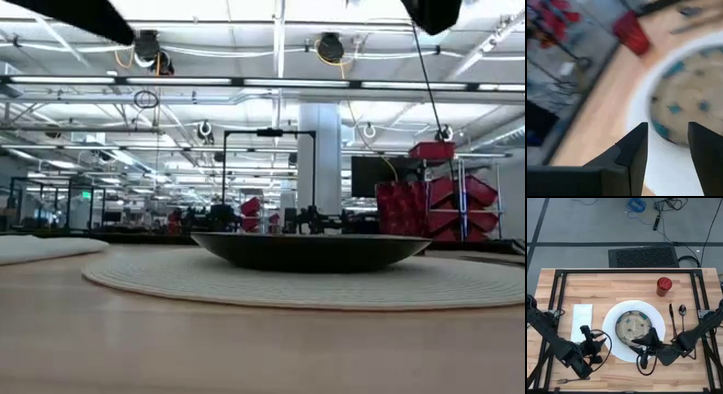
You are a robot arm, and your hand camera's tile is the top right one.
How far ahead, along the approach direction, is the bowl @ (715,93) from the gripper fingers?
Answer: Looking down the gripper's axis, the fingertips are behind the bowl @ (715,93) by 201 mm.
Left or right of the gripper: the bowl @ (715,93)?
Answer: With respect to the fingers, the bowl @ (715,93) is located on the right.
